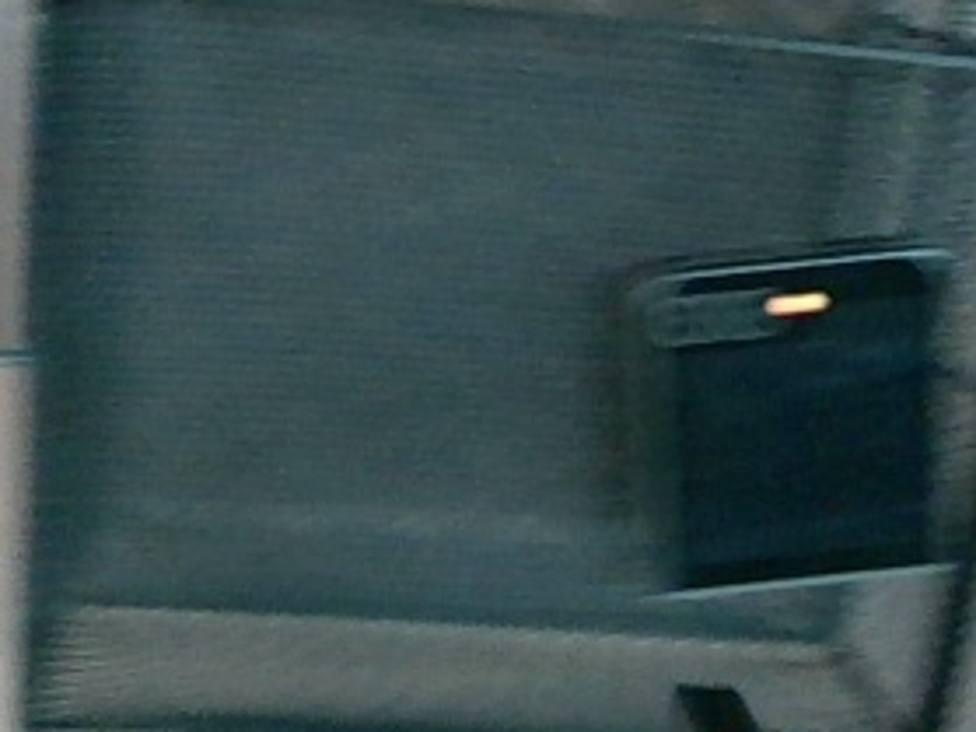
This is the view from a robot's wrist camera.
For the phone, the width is 6.9 cm.
